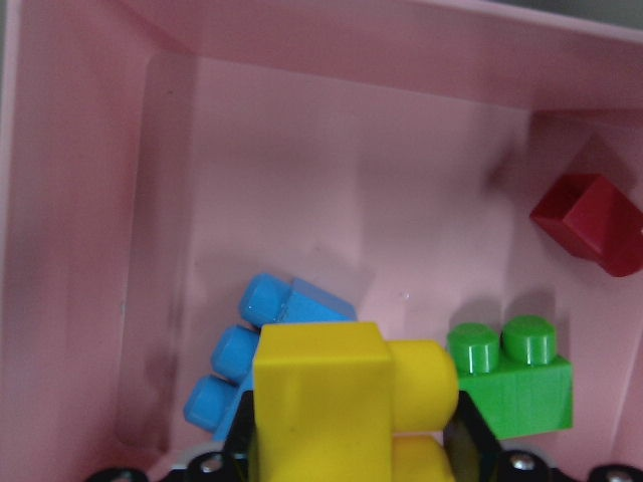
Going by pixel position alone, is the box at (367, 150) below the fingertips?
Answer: No
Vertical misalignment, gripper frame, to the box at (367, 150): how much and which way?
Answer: 3.8 inches up
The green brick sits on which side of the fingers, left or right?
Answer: Right
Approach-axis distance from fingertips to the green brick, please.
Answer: Around 3.1 inches
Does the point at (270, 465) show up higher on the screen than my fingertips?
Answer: No
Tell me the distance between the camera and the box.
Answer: Around 9.9 inches
